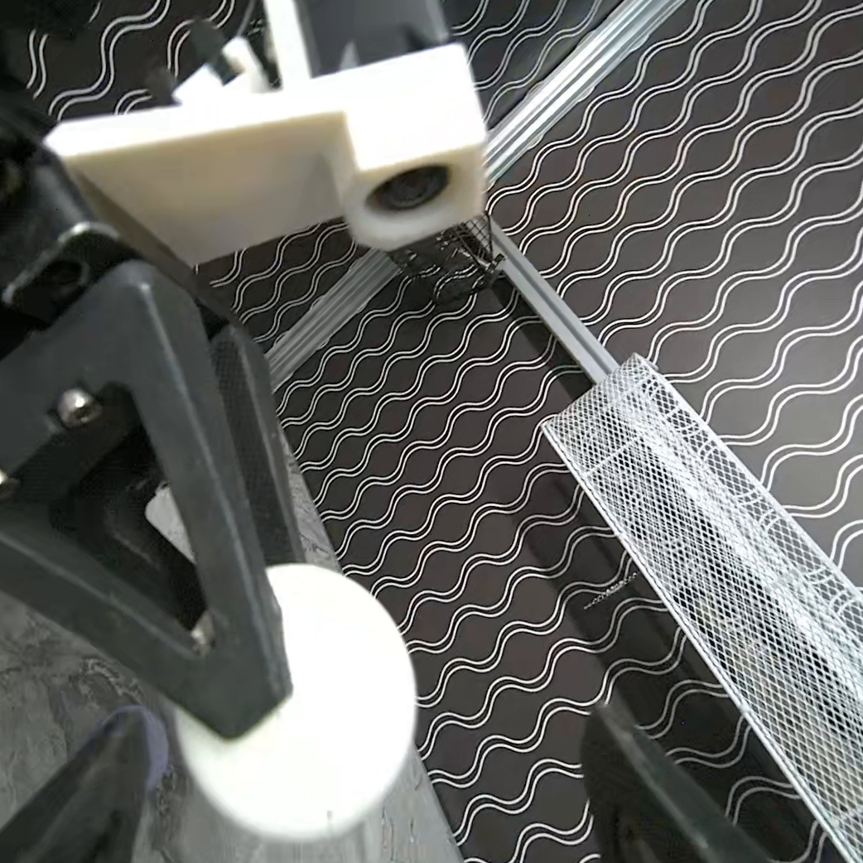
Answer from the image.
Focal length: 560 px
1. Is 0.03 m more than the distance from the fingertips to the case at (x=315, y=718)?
Yes.
